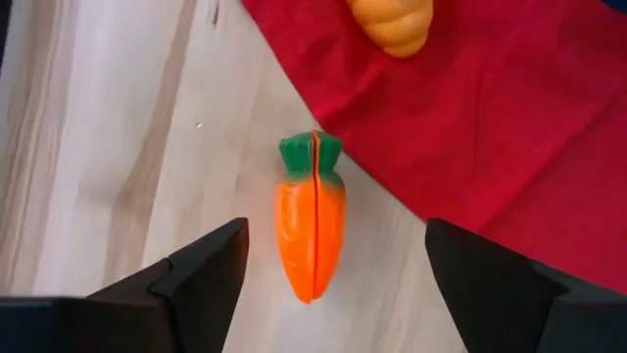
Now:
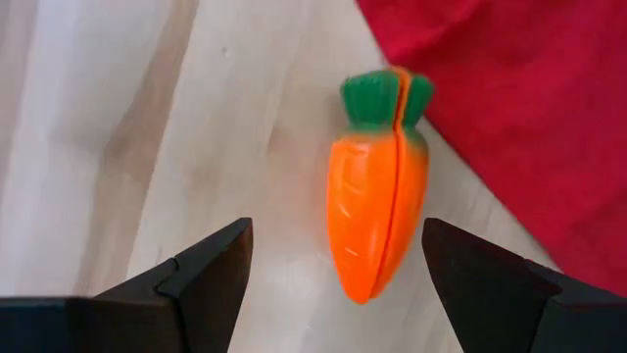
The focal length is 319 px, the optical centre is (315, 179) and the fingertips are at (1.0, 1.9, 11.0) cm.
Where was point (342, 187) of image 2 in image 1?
[282, 218]
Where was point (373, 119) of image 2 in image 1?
[299, 169]
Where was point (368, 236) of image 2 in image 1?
[304, 252]
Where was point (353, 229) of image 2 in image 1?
[291, 247]
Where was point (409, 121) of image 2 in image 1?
[324, 168]
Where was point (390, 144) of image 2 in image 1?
[311, 186]
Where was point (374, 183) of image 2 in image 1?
[302, 214]
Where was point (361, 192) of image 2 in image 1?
[294, 221]
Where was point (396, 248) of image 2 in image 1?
[325, 259]
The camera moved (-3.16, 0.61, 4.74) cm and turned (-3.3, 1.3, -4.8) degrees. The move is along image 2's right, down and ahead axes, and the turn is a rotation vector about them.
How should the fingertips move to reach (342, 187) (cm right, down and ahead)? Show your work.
In image 1: (282, 218)
Lens distortion: small
Without the rotation = (282, 218) rotated by (3.3, -1.3, 4.8) degrees = (272, 196)
Shift in x = 272 - 342 = -70 px
Pixels from centre = 272 - 315 = -43 px
Depth = (focal length * move right - pixels from centre * move ahead) / shift = (319 * (-3.16) - (-43) * 4.74) / (-70) = (-1008.04 - (-203.82)) / (-70) = -804.22 / (-70) = 11.5 cm
Right of the camera = (x - centre x) * depth / focal length = (342 - 315) * 11.5 / 319 = 1.0 cm
Down from the camera = (y - centre y) * depth / focal length = (187 - 179) * 11.5 / 319 = 0.3 cm
From the fingertips = (right, down, depth) - fingertips = (1.0, 0.3, 11.5) - (1.0, 1.9, 11.0) = (0.0, -1.6, 0.5) cm
If I closed now, would that point be between the fingertips? maybe
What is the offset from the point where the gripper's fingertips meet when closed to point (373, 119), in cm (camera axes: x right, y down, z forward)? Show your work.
In image 1: (299, 169)
Lens distortion: small
Without the rotation = (299, 169) rotated by (3.3, -1.3, 4.8) degrees = (293, 149)
Shift in x = 293 - 373 = -80 px
Pixels from centre = 293 - 315 = -22 px
Depth = (focal length * move right - pixels from centre * move ahead) / shift = (319 * (-3.16) - (-22) * 4.74) / (-80) = (-1008.04 - (-104.28)) / (-80) = -903.76 / (-80) = 11.3 cm
Right of the camera = (x - centre x) * depth / focal length = (373 - 315) * 11.3 / 319 = 2.1 cm
Down from the camera = (y - centre y) * depth / focal length = (119 - 179) * 11.3 / 319 = -2.1 cm
From the fingertips = (right, down, depth) - fingertips = (2.1, -2.1, 11.3) - (1.0, 1.9, 11.0) = (1.1, -4.0, 0.3) cm
If I closed now, would that point be between the fingertips? no
